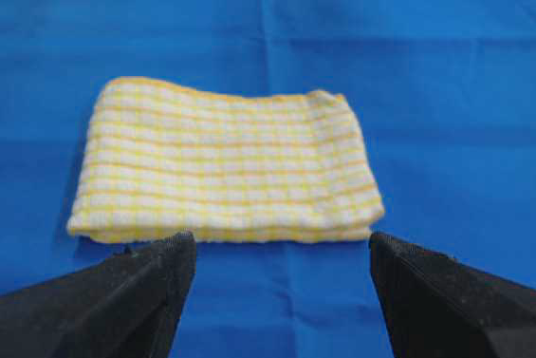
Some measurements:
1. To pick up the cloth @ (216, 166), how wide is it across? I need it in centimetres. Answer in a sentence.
Measured across, the cloth @ (216, 166) comes to 18.1 centimetres.
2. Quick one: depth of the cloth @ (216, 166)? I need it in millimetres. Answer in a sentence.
Measured from the camera, the cloth @ (216, 166) is 395 millimetres away.
